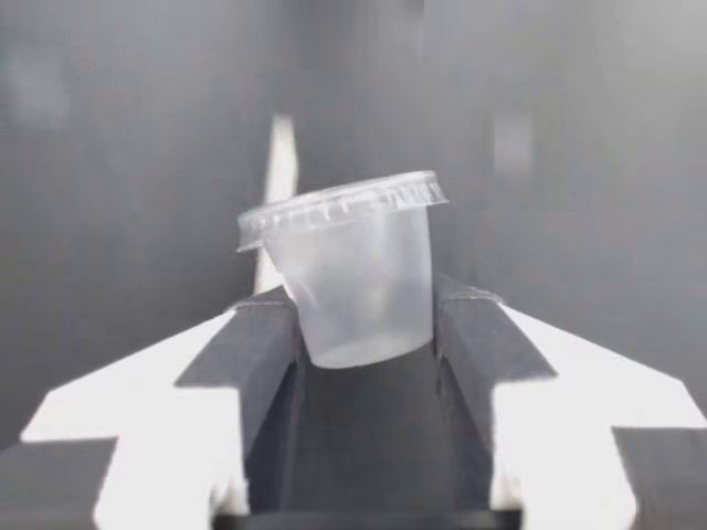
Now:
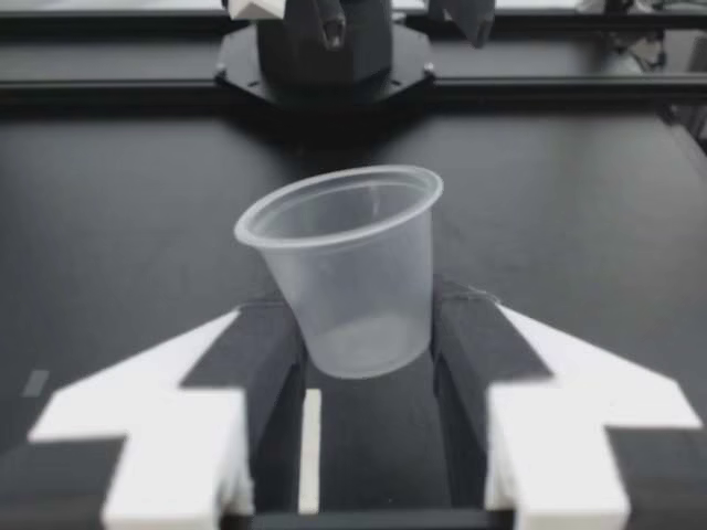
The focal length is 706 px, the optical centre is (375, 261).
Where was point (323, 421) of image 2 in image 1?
[296, 173]
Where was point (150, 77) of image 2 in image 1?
out of view
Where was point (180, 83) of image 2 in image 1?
out of view
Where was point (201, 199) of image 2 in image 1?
out of view
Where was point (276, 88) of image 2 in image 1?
out of view
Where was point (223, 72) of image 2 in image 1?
out of view
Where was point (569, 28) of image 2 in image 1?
out of view
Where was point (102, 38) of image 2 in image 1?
out of view
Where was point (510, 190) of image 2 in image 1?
out of view
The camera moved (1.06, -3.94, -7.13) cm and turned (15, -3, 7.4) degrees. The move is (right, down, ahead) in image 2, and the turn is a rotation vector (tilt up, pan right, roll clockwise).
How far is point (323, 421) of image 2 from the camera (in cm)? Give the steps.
In image 1: (296, 173)
Lens distortion: small
Without the rotation = (296, 173) rotated by (-15, 3, -7.4) degrees = (334, 367)
Parallax in y = 367 − 421 = -54 px
Pixels from centre = 367 − 261 = 106 px
Depth = (focal length × move down − pixels from centre × move ahead) / parallax = (706 × (-3.94) − 106 × (-7.13)) / (-54) = (-2781.64 − (-755.78)) / (-54) = -2025.86 / (-54) = 37.5 cm
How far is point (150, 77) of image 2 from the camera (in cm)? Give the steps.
In image 1: out of view, so can't triangulate
Depth ≈ 65.6 cm
